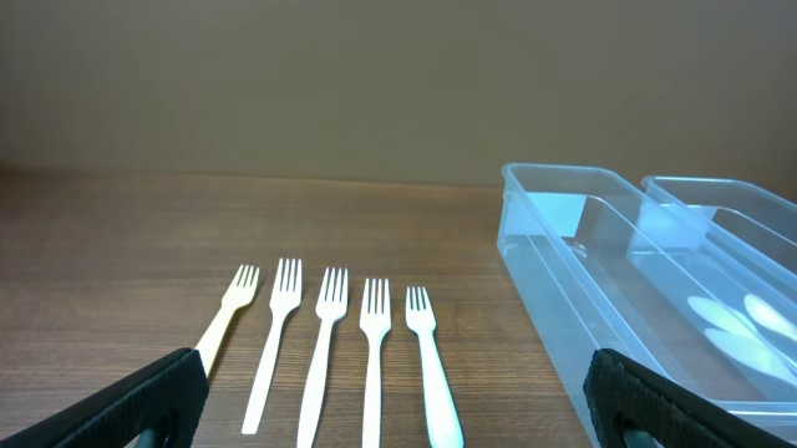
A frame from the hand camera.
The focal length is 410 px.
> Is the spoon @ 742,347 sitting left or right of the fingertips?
Confirmed: right.
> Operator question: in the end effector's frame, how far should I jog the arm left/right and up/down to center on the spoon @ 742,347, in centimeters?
You'd move 29.9 centimeters to the right and 17.7 centimeters down.
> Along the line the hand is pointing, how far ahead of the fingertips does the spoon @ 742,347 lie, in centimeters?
The spoon @ 742,347 is 19.5 centimeters ahead.
